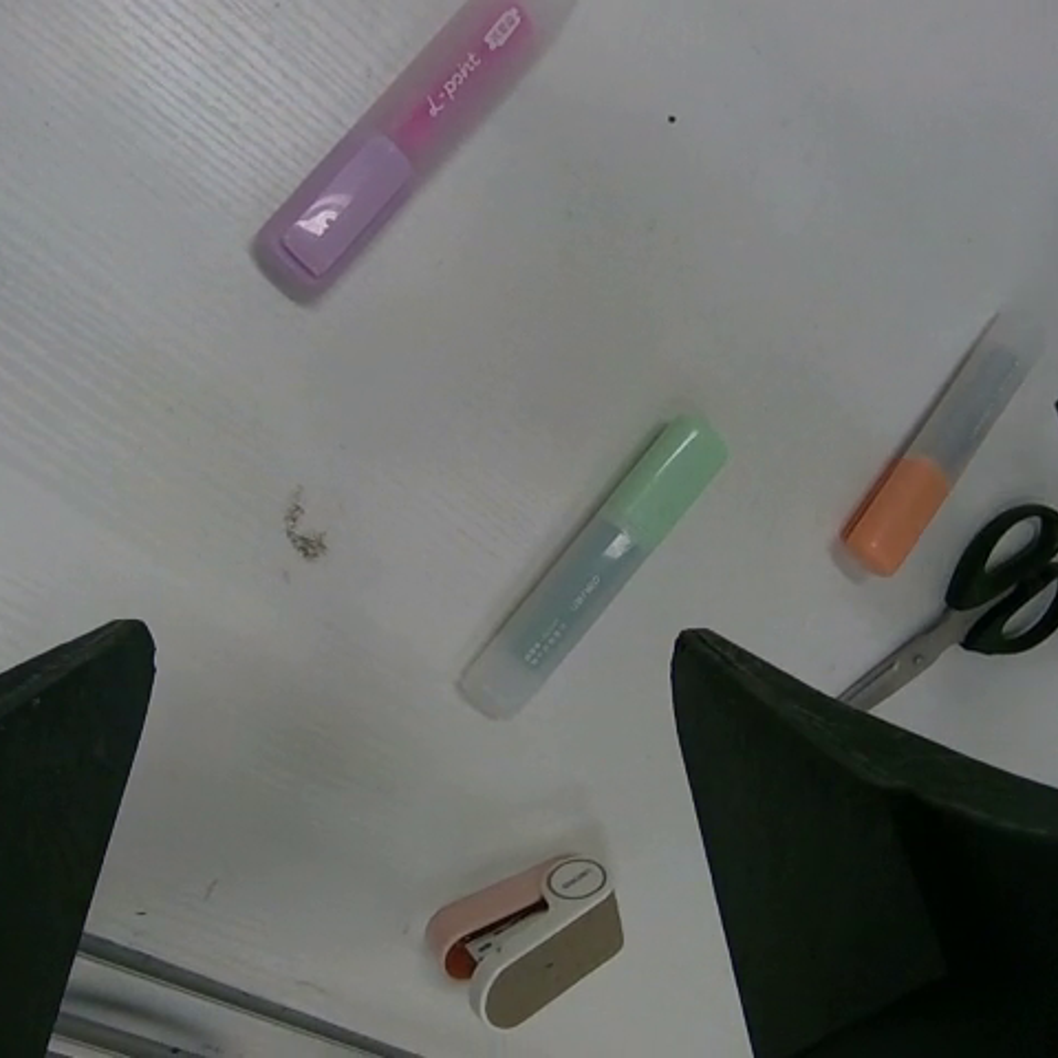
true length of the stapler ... 6.0cm
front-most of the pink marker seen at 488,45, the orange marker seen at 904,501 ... the pink marker
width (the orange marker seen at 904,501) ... 2.1cm
